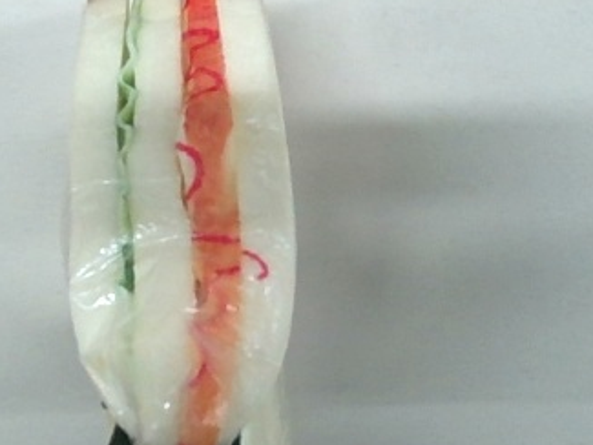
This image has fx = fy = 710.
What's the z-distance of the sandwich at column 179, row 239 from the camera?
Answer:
about 14.7 centimeters
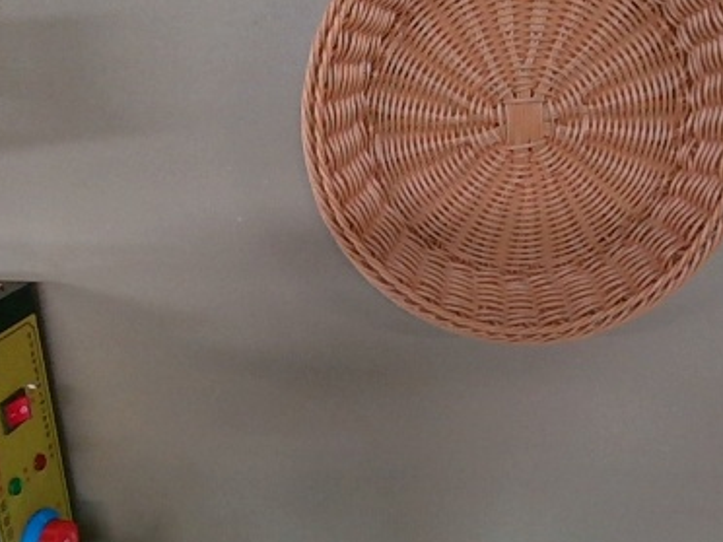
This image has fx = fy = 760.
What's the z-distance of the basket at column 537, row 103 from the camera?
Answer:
about 51.5 centimeters
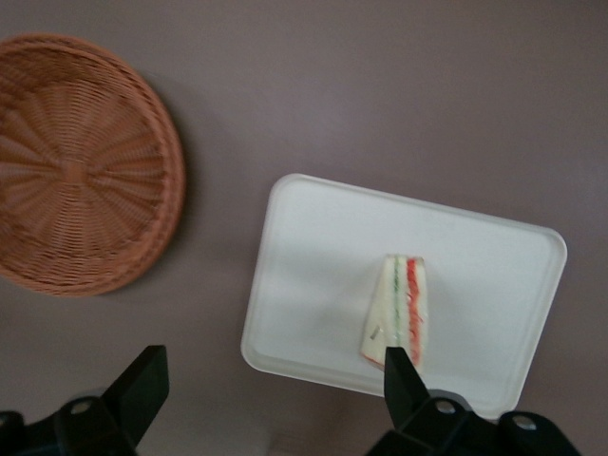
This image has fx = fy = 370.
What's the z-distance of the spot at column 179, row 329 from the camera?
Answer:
about 49.5 centimeters
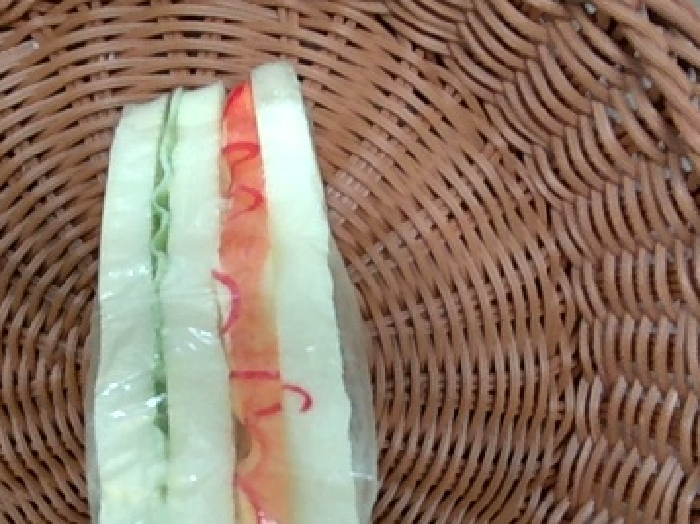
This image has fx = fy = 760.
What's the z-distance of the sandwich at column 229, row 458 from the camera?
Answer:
about 12.7 centimeters
